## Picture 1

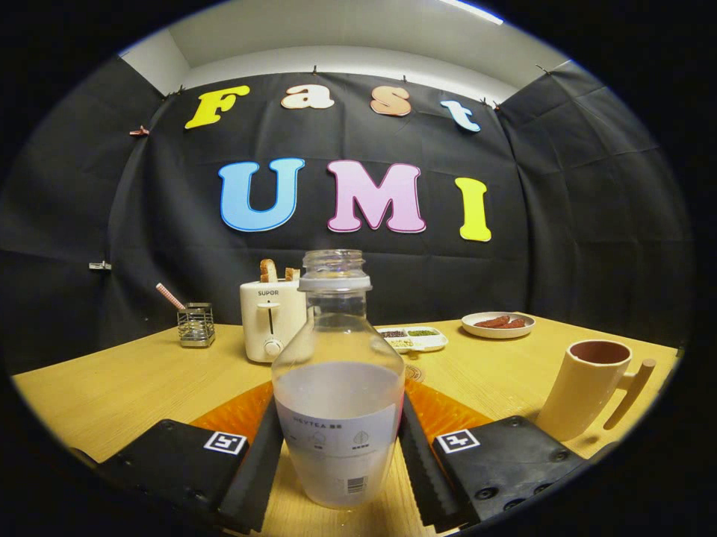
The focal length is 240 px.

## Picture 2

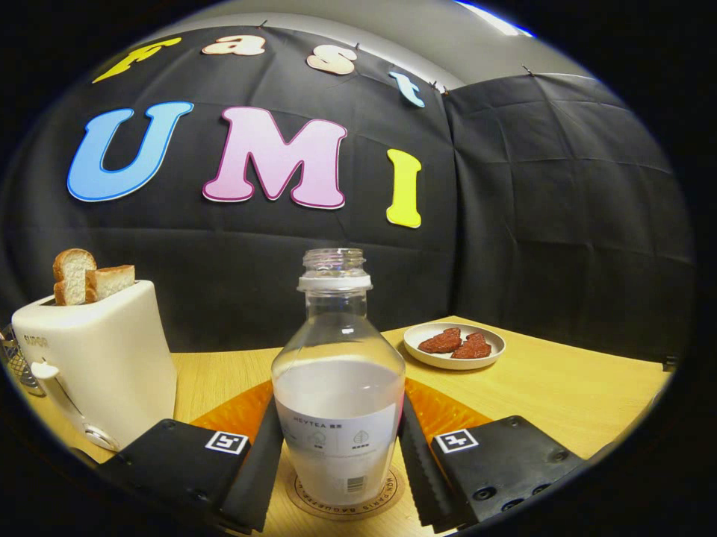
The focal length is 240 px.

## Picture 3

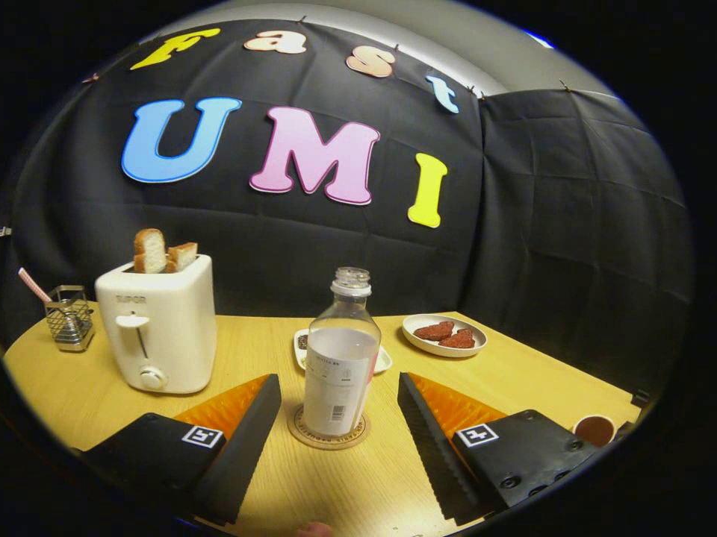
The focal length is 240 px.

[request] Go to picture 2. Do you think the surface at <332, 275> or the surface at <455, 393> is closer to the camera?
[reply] the surface at <332, 275>
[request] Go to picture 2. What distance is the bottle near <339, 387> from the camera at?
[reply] 85 mm
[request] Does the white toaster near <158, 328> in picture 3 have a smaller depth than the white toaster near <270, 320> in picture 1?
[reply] yes
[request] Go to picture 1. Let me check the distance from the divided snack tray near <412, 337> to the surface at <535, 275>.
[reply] 882 mm
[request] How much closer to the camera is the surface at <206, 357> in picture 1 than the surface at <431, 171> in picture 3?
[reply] 432 mm
